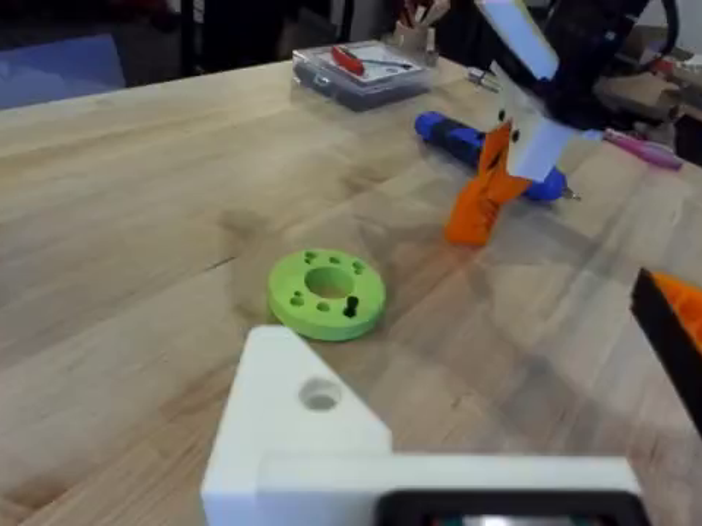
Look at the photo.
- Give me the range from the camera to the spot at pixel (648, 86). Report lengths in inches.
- It's about 56.9 in away.
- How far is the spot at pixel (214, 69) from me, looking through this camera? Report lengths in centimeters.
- I'd estimate 282.0 cm.
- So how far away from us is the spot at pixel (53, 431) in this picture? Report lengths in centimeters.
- I'd estimate 29.9 cm.
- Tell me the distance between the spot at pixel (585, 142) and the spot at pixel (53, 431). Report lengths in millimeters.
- Roughly 791 mm.
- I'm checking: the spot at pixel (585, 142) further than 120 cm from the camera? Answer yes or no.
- No.
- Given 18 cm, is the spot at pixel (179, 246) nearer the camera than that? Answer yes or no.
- No.
